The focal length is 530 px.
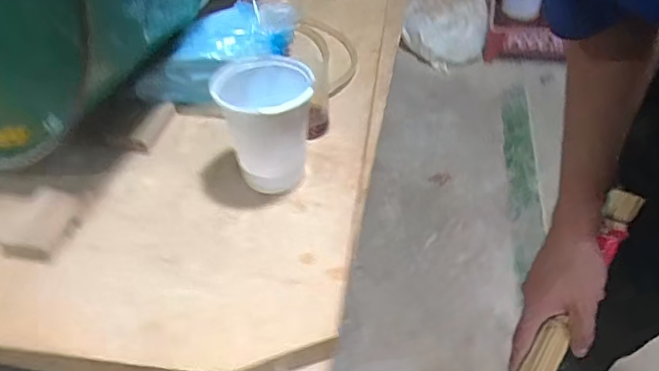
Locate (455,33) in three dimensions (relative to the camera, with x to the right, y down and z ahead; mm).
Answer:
(492, -593, 2053)

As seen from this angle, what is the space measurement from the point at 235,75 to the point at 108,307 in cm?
29.0

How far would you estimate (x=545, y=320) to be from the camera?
1.807ft

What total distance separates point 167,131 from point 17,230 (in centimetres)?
23.1

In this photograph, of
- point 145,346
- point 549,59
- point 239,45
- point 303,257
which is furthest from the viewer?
point 549,59

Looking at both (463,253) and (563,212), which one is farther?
(463,253)

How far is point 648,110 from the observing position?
1.603 feet

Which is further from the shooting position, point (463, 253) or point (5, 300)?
point (463, 253)

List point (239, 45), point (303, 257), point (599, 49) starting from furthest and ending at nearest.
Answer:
point (239, 45)
point (303, 257)
point (599, 49)

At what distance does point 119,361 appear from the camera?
1.620 feet

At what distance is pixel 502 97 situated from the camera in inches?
79.60

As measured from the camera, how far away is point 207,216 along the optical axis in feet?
2.081

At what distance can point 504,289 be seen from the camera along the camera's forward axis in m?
1.435

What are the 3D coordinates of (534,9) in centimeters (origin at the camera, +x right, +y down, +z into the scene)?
(80.2, -69.1, 206.4)

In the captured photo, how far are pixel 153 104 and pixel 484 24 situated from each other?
1689 millimetres

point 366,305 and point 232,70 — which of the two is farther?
point 366,305

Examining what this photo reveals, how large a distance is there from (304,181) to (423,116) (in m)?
1.301

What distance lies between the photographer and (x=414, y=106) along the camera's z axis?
1913 mm

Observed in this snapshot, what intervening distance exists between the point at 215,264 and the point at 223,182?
0.131 m

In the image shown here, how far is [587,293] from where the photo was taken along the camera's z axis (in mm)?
536

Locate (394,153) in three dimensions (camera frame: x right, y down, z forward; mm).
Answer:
(223, -108, 1795)

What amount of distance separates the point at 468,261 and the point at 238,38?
996 mm

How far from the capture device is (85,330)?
0.517 m
